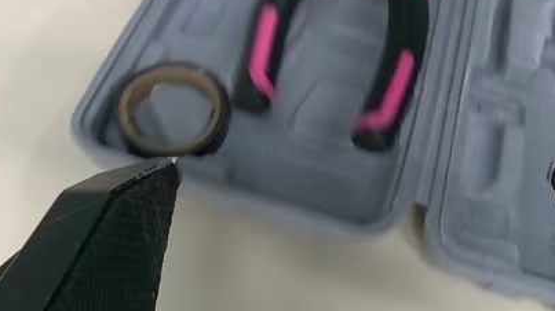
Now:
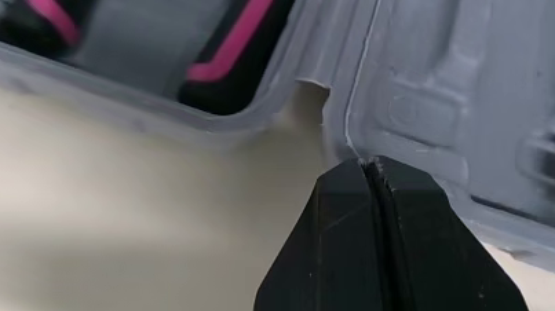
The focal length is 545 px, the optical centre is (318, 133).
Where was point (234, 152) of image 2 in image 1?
[368, 247]
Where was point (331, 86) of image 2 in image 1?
[428, 203]
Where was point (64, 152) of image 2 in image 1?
[267, 250]
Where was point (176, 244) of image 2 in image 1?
[339, 306]
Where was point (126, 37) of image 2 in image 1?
[297, 177]
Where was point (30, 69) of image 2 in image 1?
[259, 202]
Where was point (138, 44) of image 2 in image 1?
[305, 181]
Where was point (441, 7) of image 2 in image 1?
[490, 146]
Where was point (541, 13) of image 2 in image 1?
out of view
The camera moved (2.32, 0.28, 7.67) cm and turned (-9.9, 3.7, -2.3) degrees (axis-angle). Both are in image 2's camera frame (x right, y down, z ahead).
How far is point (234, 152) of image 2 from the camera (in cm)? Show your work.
In image 1: (368, 247)
Lens distortion: small
With the camera's turn undone = (368, 247) rotated by (9.9, -3.7, 2.3) degrees = (329, 152)
Parallax in x = 329 − 234 = 95 px
Pixels from centre = 329 − 318 = 11 px
Depth = (focal length × move right − pixels from centre × move ahead) ÷ parallax = (545 × 2.32 − 11 × 7.67) ÷ 95 = (1264.4 − 84.37) ÷ 95 = 1180.03 ÷ 95 = 12.4 cm
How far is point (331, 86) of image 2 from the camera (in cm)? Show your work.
In image 1: (428, 203)
Lens distortion: small
With the camera's turn undone = (428, 203) rotated by (9.9, -3.7, 2.3) degrees = (390, 112)
Parallax in x = 390 − 331 = 59 px
Pixels from centre = 390 − 318 = 72 px
Depth = (focal length × move right − pixels from centre × move ahead) ÷ parallax = (545 × 2.32 − 72 × 7.67) ÷ 59 = (1264.4 − 552.24) ÷ 59 = 712.16 ÷ 59 = 12.1 cm
